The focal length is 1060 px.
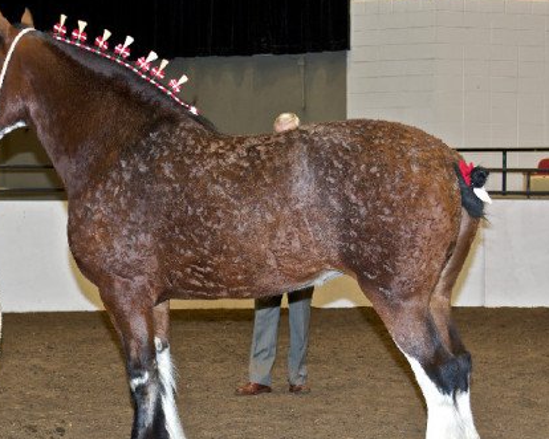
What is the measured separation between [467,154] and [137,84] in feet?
34.4

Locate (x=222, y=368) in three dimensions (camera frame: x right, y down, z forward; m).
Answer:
(-0.38, 1.09, 7.79)

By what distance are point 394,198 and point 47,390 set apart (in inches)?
139

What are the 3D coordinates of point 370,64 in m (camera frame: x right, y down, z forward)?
(1.46, -2.35, 16.27)

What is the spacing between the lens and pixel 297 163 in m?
4.42

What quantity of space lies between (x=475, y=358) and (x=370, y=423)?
2.39m

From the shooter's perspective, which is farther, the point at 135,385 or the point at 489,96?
the point at 489,96

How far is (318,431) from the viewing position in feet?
19.2

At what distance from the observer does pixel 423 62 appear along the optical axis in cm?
1574

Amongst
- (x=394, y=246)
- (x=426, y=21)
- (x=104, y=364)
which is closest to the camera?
(x=394, y=246)

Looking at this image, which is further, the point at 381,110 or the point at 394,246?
the point at 381,110

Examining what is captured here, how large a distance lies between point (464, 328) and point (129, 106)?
5.54 metres

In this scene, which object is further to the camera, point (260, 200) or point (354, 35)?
point (354, 35)

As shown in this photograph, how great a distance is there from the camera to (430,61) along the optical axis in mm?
15699

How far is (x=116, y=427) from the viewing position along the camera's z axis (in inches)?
233

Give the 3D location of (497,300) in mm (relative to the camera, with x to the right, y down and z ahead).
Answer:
(2335, 847, 11222)

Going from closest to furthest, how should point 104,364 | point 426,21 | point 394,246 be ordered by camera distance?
1. point 394,246
2. point 104,364
3. point 426,21

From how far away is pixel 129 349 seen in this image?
4.76 meters

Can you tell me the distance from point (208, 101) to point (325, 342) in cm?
972

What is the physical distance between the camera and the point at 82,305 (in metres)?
10.8

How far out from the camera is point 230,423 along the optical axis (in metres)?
6.00

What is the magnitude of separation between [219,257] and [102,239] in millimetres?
557

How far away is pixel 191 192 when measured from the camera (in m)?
4.55
